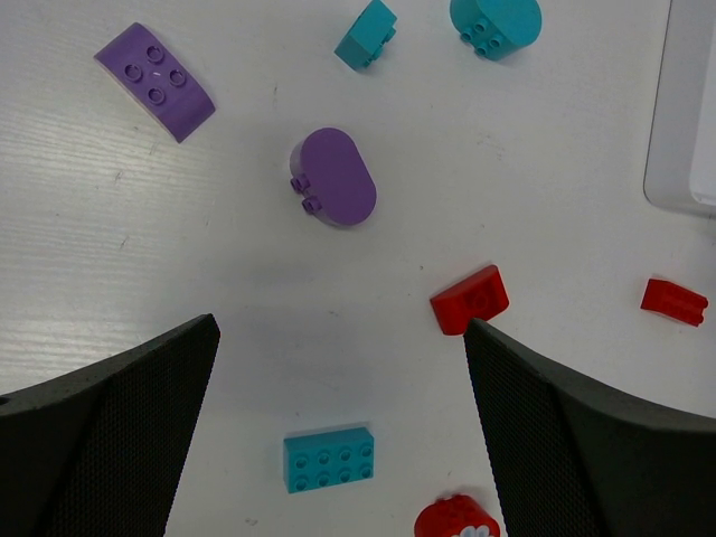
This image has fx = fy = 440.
The breadth of the teal brick near [327, 459] is about thirty-five millimetres.
The purple curved lego near [331, 178] has a depth from the camera of two hundred seventy millimetres.
Tip to tip, the teal brick near [327, 459] measures about sixty-four millimetres.
The purple brick near [145, 67] is approximately thirty-one millimetres in width.
